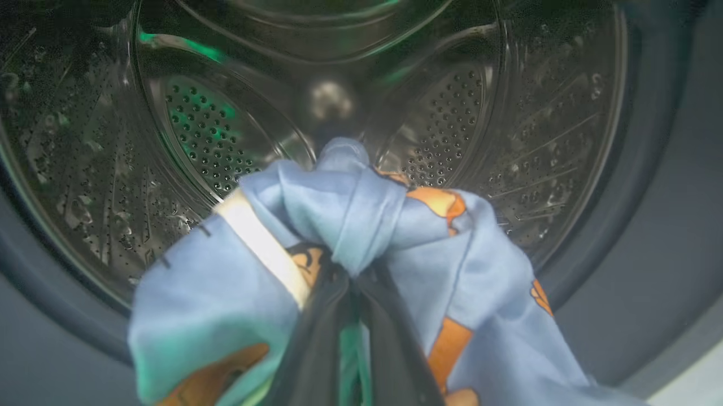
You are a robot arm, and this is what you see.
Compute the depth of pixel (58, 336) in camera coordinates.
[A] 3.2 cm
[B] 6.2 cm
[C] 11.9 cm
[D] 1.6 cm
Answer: [C]
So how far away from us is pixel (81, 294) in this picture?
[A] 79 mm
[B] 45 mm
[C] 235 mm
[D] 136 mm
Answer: [D]
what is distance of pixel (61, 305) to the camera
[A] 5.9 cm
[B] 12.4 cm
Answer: [B]
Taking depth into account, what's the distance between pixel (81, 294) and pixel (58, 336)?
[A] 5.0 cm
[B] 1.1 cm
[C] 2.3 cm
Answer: [C]
